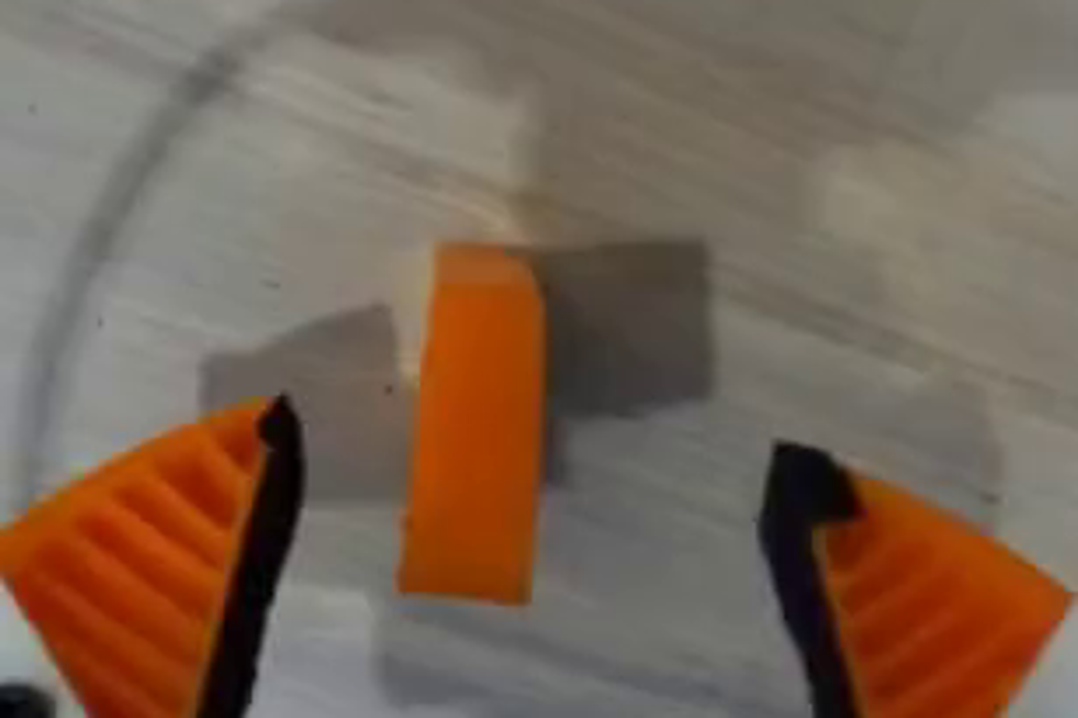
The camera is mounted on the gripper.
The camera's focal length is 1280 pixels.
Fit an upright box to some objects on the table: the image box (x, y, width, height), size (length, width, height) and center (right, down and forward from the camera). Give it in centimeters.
orange rectangular block: [399, 245, 147, 361], [4.1, 2.0, 8.6], [-1.1, 0.4, 22.3] cm

